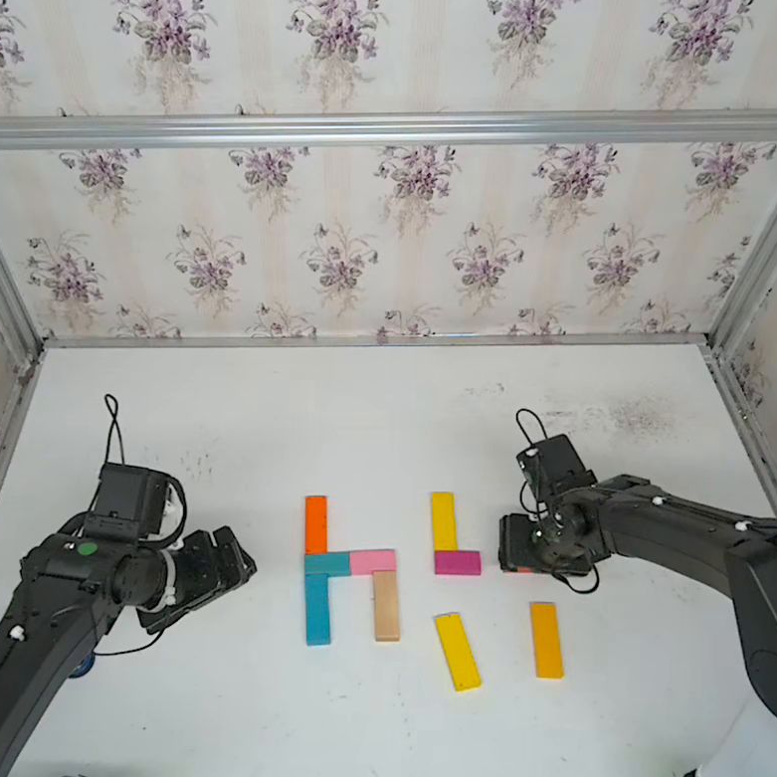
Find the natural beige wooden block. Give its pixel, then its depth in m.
(386, 586), 0.939 m
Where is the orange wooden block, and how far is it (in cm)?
(316, 506), 101.3 cm
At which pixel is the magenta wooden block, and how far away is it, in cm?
(445, 562), 96.6 cm
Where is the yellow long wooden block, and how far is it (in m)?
(464, 675), 0.875 m
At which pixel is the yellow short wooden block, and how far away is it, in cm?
(445, 510), 101.1 cm
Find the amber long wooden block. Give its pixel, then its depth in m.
(549, 650), 0.891 m
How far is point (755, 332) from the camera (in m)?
1.209
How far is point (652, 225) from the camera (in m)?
1.114
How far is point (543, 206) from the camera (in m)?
1.090
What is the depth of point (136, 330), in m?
1.244
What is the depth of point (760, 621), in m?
0.497
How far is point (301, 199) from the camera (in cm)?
107.6
